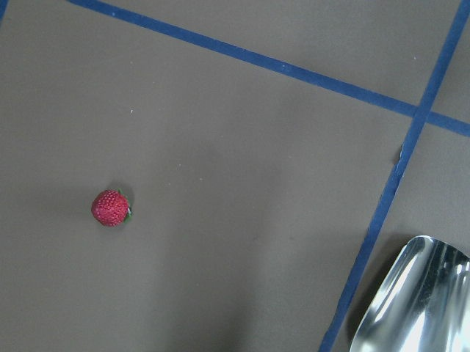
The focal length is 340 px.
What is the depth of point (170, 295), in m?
0.32
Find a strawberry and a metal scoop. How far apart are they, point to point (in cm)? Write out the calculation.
Strawberry: at (110, 208), depth: about 29.4 cm
Metal scoop: at (411, 301), depth: about 27.7 cm
Offset in the image plane: about 26.3 cm
Depth offset = 29.4 - 27.7 = 1.7 cm
Total distance = sqrt(offset in the image plane^2 + depth offset^2) = sqrt(26.3^2 + 1.7^2) = 26.4 cm
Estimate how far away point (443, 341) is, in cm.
27.6
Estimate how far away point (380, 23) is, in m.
0.28
